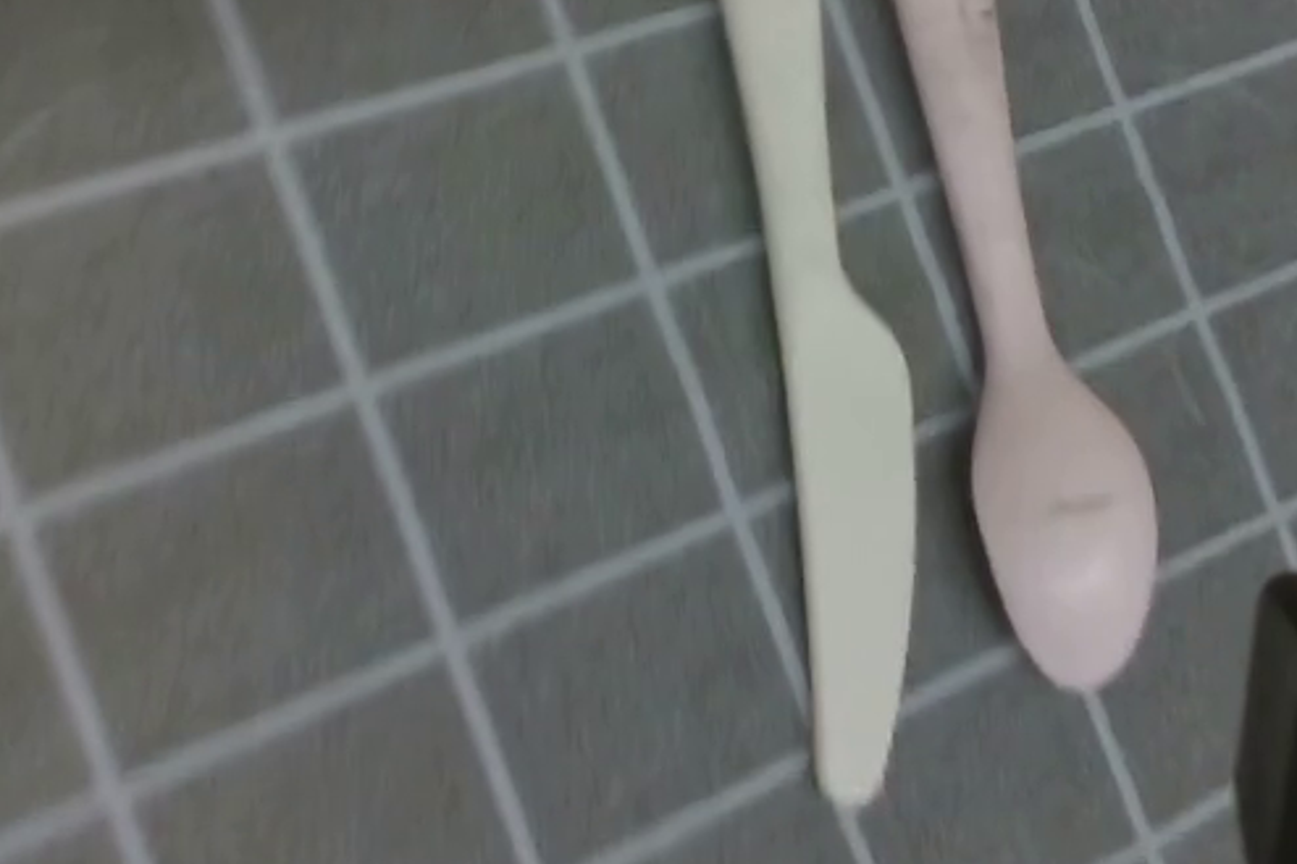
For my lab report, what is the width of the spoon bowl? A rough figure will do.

I'd say 3 cm.

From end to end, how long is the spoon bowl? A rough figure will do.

It's about 5 cm long.

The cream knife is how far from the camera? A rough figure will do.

26 cm from the camera.

